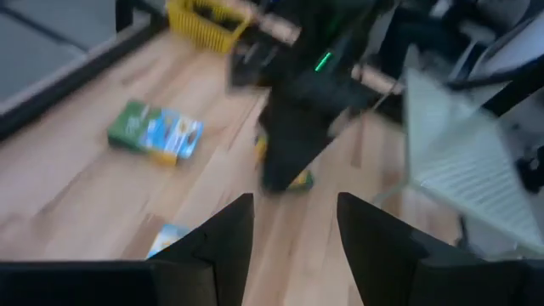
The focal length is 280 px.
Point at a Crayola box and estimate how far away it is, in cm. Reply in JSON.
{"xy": [151, 130], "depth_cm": 39.4}
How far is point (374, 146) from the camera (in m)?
0.61
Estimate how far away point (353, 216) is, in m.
0.09
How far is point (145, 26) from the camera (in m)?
0.55
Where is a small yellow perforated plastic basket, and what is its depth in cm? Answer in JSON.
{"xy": [214, 37], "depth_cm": 57.4}
